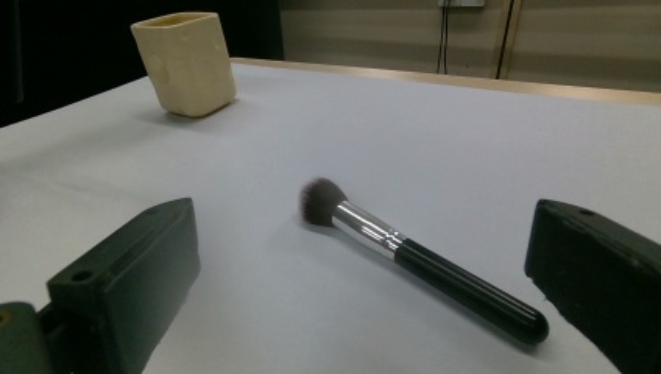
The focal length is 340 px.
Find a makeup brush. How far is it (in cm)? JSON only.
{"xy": [329, 211], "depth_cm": 22.7}
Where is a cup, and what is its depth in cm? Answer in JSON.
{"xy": [180, 38], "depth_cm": 36.7}
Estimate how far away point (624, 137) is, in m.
0.295
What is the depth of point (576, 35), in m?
1.208
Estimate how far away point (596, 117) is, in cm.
32.9
